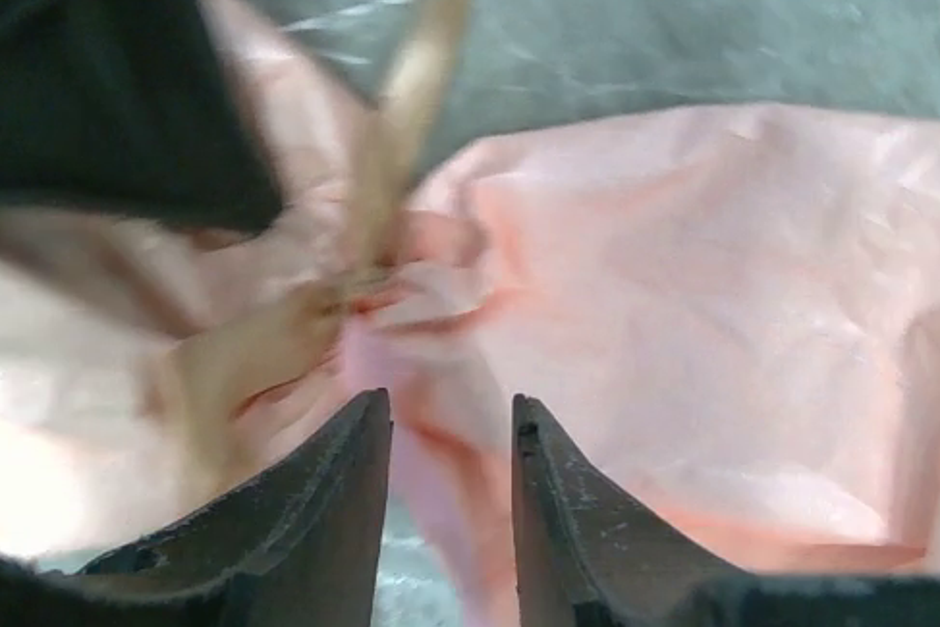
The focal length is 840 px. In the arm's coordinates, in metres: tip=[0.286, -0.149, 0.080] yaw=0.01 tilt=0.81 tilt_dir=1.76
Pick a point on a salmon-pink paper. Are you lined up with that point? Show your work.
Salmon-pink paper: pixel (846, 319)
Going straight down, the gripper lands at: (482, 384)
Error right in the image ≈ 0.075 m
Error up in the image ≈ 0.016 m
Image right, in the arm's axes = (cos(yaw), sin(yaw)) = (cos(0.01), sin(0.01)) = (1.000, 0.010)
Image up, in the arm's axes = (-sin(yaw), cos(yaw)) = (-0.010, 1.000)
Move = error right × image right + error up × image up = 0.075 × (1.000, 0.010) + 0.016 × (-0.010, 1.000) = (0.075, 0.017) m
New position = tip + move = (0.286, -0.149) + (0.075, 0.017) = (0.361, -0.132) m
Distance to move = √(0.075² + 0.017²) = 0.077 m
Lined up (within 0.02 m)? 0.077 ≥ 0.02, so no
